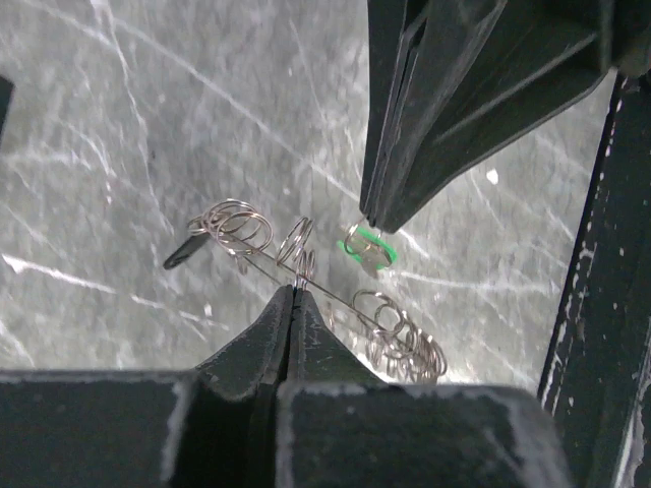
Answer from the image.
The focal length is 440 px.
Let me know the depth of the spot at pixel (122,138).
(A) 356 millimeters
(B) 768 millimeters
(A) 356 millimeters
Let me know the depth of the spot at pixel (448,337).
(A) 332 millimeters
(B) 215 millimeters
(A) 332 millimeters
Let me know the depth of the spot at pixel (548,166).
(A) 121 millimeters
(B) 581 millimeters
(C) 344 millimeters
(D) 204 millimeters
(C) 344 millimeters
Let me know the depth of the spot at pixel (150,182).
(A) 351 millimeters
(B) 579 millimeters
(A) 351 millimeters
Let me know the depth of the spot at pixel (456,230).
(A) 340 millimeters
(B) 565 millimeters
(A) 340 millimeters
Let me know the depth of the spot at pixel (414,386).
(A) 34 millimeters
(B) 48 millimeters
(A) 34 millimeters
